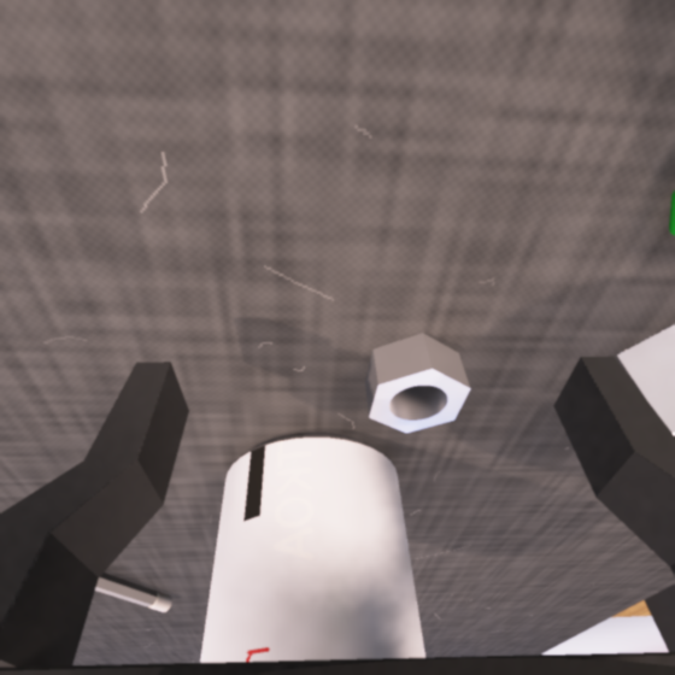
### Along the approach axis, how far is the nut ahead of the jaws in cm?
approx. 1.3cm

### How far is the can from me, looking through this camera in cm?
approx. 12.3cm

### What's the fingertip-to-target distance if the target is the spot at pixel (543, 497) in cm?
approx. 14.7cm

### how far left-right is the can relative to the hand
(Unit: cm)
1.6cm to the left

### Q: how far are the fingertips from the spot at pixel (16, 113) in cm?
approx. 8.7cm

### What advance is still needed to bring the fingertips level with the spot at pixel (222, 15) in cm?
approx. 2.2cm

